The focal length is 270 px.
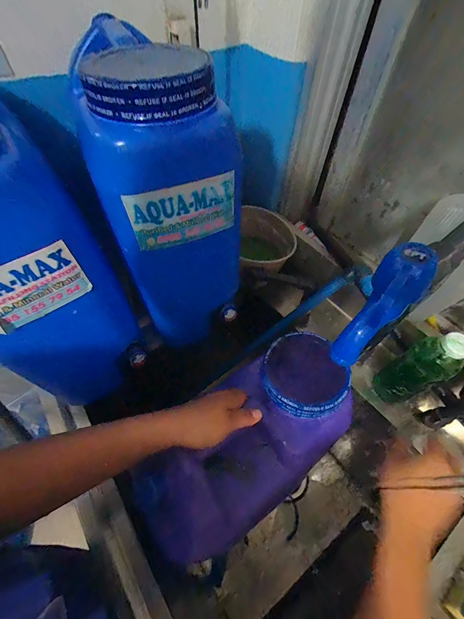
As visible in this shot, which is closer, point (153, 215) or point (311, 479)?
point (153, 215)

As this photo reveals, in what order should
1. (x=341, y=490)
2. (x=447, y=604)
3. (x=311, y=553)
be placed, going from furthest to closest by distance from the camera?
(x=341, y=490) > (x=311, y=553) > (x=447, y=604)

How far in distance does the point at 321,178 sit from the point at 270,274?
0.293m

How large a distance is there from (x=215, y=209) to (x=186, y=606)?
2.688 feet

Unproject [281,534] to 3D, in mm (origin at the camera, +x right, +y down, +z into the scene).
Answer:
(121, 550, 663)

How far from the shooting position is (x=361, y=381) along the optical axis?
538 millimetres

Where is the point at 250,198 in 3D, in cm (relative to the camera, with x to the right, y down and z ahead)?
(4.5, -27.2, 66.4)

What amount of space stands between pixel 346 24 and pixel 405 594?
758 millimetres

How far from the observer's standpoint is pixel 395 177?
1.712 feet

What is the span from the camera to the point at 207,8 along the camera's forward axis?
1.260ft

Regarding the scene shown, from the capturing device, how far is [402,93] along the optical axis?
454mm

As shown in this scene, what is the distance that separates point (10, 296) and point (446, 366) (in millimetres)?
510

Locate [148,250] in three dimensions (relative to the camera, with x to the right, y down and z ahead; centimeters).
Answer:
(-10.1, -7.2, 33.0)

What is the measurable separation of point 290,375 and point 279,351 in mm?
38

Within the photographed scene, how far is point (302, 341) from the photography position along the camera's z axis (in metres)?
0.391

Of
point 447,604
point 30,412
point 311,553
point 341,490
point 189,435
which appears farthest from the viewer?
point 341,490

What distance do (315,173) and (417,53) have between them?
261mm

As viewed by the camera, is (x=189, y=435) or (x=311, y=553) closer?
(x=189, y=435)

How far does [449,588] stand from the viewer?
0.356m

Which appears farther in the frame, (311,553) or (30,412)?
(311,553)

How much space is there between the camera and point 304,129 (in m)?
0.545

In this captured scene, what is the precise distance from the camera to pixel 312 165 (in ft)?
2.077

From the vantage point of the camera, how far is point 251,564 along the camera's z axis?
25.06 inches
